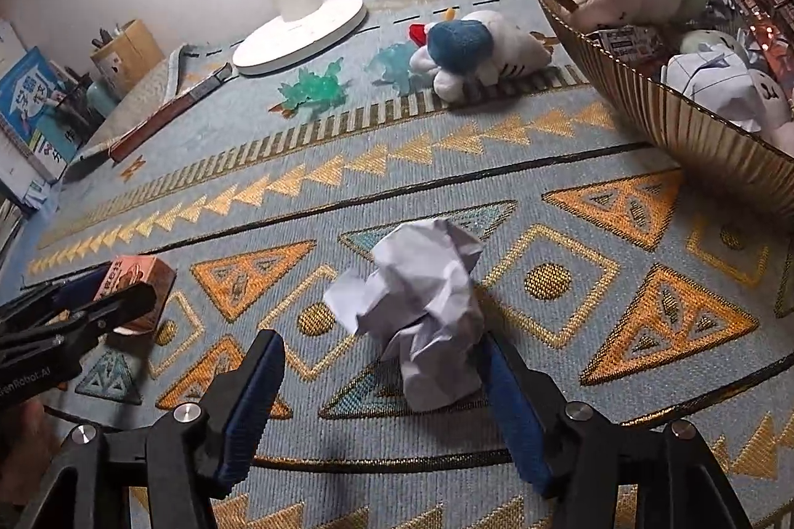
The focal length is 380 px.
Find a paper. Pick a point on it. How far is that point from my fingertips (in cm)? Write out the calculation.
Where the fingertips would meet: pixel (379, 338), depth ≈ 12.9 cm
Paper: pixel (417, 303), depth ≈ 11.0 cm
Forward = object depth - fingertip depth = 11.0 - 12.9 = -1.9 cm
Right of the fingertips ≈ 1.1 cm
Down from the fingertips ≈ -1.6 cm
Straight-line distance = sqrt(forward^2 + right^2 + down^2) = sqrt((-1.9)^2 + 1.1^2 + (-1.6)^2) = 2.7 cm
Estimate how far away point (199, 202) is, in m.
0.253
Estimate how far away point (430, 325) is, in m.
0.108
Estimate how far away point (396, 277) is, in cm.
11.1
